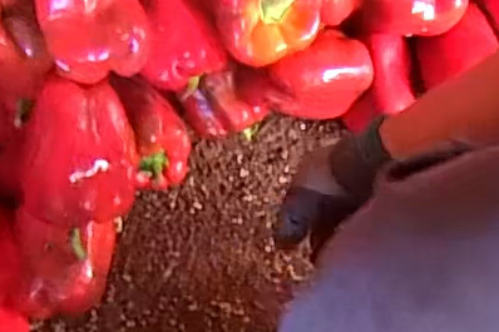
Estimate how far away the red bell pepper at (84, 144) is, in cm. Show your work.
Edge pixels: (67, 79), (67, 228)
Physical span ≈ 13.3 cm
Apparent span = 228 - 79 = 149 px
Focal length ≈ 720 px
Depth = focal length · physical span / apparent span = 720 · 13.3 / 149 = 64.3 cm
